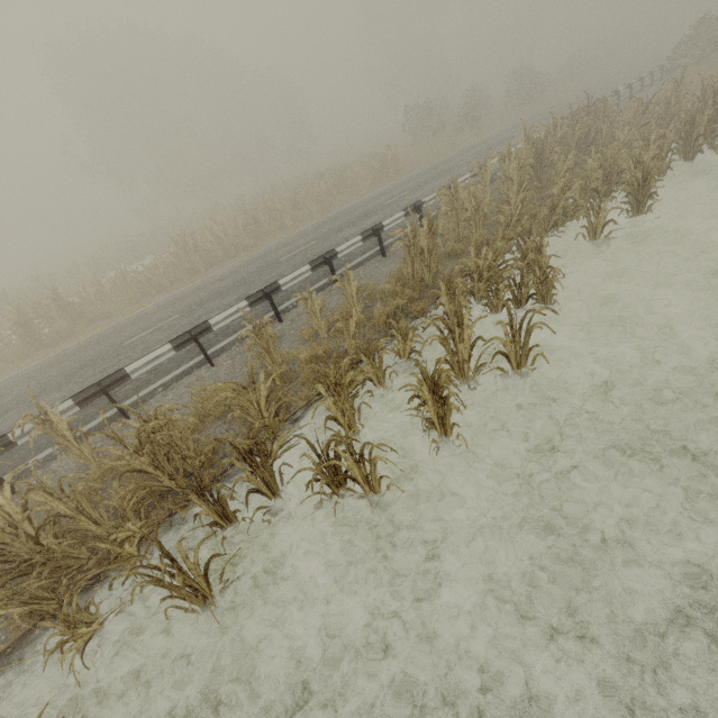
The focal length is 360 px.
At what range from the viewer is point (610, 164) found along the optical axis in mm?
10229

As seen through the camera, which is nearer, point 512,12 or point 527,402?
point 527,402

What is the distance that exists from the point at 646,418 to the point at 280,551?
5.37m

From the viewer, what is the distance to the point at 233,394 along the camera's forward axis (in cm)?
504

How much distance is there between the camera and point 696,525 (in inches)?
149

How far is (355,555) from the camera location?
15.0 feet

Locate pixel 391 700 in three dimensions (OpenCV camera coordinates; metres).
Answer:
(0.30, 3.19, 3.35)

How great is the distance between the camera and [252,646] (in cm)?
406

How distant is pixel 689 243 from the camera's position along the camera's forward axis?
8278 millimetres

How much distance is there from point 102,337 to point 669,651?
48.3ft

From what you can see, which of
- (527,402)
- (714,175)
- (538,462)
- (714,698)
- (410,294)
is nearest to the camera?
(714,698)

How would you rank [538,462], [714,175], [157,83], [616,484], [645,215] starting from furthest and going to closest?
[157,83]
[714,175]
[645,215]
[538,462]
[616,484]

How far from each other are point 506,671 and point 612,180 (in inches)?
453

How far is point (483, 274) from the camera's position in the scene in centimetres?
747

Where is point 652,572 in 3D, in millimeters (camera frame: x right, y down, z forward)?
(2911, 2121, 3566)

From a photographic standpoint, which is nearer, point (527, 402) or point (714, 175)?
point (527, 402)

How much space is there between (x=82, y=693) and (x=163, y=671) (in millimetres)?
1003

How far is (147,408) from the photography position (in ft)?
24.9

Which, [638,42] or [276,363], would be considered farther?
[638,42]

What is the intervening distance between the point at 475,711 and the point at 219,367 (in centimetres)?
719

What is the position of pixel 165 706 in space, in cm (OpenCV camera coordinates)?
(-207, 371, 384)
